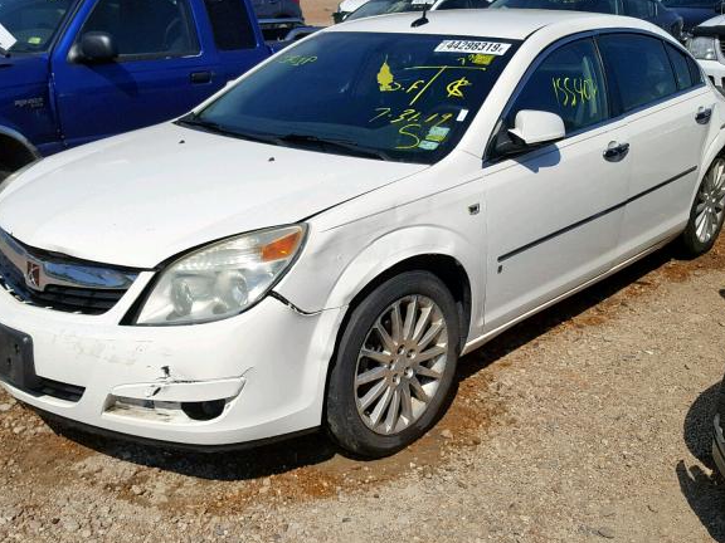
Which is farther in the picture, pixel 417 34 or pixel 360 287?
pixel 417 34

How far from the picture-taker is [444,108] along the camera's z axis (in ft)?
12.6

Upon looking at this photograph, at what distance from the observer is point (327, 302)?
10.0ft

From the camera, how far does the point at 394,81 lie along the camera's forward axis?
13.4ft

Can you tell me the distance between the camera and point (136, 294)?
2933 mm

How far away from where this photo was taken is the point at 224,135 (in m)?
4.10

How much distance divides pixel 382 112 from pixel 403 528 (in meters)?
1.78

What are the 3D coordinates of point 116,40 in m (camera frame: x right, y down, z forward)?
(-1.60, -1.50, 5.83)

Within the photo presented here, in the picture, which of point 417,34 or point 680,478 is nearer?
point 680,478

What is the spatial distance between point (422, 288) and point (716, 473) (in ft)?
4.48

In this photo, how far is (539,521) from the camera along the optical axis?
316 cm

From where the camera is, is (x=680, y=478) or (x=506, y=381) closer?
(x=680, y=478)

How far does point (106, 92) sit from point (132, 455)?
9.60 ft

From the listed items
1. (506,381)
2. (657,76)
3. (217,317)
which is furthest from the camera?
(657,76)

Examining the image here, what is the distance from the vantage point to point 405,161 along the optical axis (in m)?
3.57

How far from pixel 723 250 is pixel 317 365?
405cm

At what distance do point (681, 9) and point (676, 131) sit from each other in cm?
1022

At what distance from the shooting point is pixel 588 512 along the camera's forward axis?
322cm

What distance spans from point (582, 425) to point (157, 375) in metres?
1.86

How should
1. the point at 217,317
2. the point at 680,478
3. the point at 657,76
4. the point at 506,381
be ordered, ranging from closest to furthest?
the point at 217,317
the point at 680,478
the point at 506,381
the point at 657,76

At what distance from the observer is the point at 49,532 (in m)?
3.06

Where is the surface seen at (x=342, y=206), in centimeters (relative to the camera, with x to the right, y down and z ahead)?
(-7, -23, 318)

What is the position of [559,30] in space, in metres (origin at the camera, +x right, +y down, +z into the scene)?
(0.93, -1.14, 4.26)
